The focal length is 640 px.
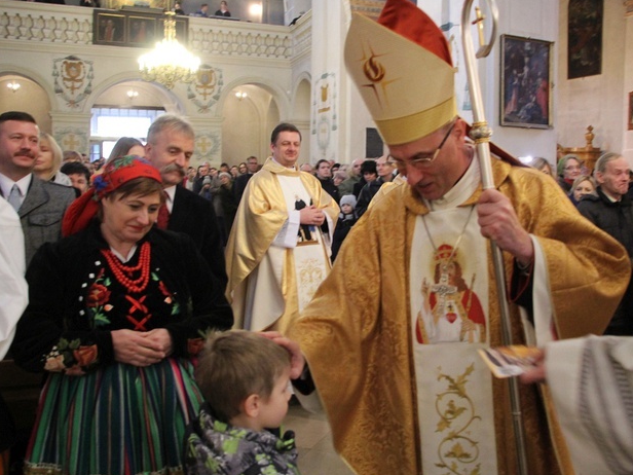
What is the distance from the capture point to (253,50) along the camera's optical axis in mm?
19664

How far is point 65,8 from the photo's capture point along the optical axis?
1819cm

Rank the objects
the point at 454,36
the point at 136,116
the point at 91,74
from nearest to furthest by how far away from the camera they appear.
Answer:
the point at 454,36 < the point at 91,74 < the point at 136,116

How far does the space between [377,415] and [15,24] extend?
18779 millimetres

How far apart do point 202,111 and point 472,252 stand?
59.6 feet

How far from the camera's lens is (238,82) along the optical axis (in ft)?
64.1

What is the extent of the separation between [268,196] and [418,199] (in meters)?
3.06

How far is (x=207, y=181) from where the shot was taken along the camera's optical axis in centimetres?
1301

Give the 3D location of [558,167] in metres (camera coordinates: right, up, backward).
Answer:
(2.52, 0.73, -6.64)

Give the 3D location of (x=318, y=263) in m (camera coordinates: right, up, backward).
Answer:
(0.01, -0.21, -5.21)

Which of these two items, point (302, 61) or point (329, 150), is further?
point (302, 61)

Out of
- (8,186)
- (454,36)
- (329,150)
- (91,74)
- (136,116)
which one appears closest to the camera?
(8,186)

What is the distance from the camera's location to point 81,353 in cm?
214

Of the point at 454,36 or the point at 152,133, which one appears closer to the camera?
the point at 152,133

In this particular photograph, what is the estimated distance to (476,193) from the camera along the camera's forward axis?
202 cm

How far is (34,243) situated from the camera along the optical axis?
10.2 ft

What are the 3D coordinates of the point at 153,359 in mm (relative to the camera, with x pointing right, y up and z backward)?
(-555, -415, -2218)

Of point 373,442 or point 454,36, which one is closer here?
point 373,442

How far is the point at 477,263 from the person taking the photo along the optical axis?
6.62 ft

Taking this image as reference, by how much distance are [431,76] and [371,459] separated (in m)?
1.20

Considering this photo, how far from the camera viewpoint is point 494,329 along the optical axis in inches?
77.2

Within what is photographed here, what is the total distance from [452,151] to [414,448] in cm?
94

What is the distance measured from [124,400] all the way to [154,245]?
558 millimetres
